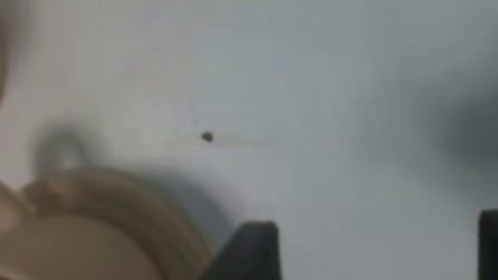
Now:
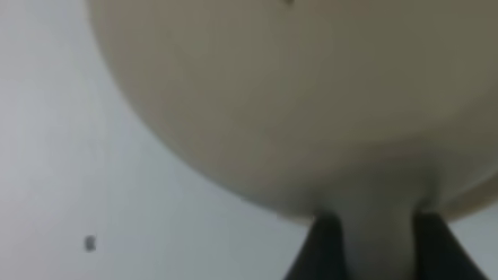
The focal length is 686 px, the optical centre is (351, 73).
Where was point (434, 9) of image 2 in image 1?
out of view
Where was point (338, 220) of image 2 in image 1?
on the gripper
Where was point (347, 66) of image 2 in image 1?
out of view
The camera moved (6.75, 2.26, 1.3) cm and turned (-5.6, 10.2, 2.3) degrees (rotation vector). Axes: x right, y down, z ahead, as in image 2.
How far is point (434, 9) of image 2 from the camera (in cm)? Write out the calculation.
In image 1: out of view, so can't triangulate
Depth by eye ≈ 14.6 cm
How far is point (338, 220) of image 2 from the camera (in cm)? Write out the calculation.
In image 1: it moves with the camera, so can't triangulate
Depth by eye ≈ 11.3 cm
